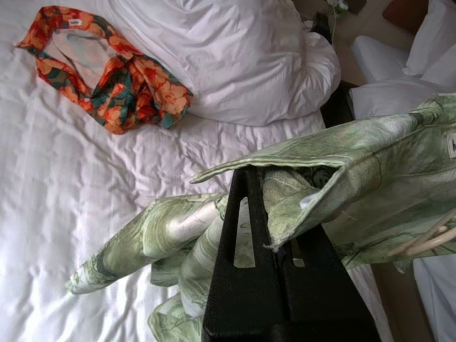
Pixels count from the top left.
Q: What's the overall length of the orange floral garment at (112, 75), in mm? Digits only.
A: 448
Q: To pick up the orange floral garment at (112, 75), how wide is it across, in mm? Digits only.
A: 217
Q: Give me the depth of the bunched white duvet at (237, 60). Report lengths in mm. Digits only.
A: 905
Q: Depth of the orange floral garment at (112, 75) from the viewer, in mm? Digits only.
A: 791
